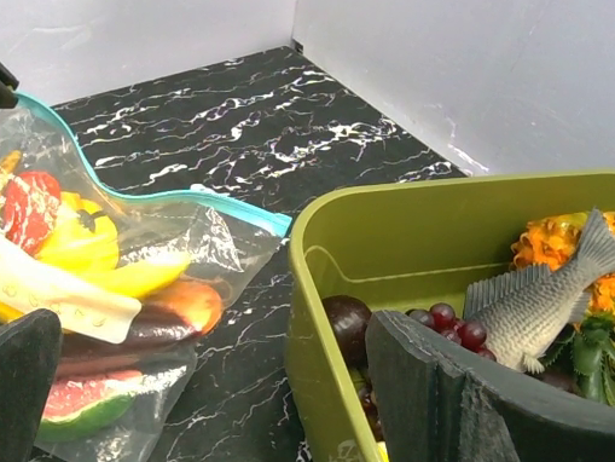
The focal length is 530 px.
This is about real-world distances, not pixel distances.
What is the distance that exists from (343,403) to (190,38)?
28.06 inches

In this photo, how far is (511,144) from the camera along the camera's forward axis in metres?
0.731

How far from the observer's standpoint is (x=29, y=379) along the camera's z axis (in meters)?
0.117

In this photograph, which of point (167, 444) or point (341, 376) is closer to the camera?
point (341, 376)

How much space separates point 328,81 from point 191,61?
8.89 inches

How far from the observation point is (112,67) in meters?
0.775

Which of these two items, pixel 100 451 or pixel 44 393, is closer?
pixel 44 393

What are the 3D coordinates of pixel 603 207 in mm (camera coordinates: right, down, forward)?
(268, -20, 515)

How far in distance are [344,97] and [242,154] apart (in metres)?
0.233

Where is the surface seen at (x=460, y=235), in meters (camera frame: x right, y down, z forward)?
(0.137, 0.005, 0.496)

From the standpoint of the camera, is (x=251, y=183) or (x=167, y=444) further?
(x=251, y=183)

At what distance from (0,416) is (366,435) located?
0.209 meters

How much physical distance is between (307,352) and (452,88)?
1.744 ft

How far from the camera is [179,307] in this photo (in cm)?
34.8

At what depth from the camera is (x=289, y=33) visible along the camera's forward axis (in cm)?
97.0

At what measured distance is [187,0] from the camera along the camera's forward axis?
31.40 inches

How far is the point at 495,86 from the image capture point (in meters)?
0.722

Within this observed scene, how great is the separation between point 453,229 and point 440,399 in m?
0.403

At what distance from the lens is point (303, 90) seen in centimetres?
84.8

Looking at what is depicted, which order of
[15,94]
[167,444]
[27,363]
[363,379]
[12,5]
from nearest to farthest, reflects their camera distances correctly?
[27,363]
[15,94]
[167,444]
[363,379]
[12,5]

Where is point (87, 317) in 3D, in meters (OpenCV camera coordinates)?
(-0.138, 0.054, 0.312)

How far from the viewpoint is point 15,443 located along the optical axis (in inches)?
4.26

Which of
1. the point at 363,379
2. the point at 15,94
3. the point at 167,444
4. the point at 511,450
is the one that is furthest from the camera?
the point at 363,379
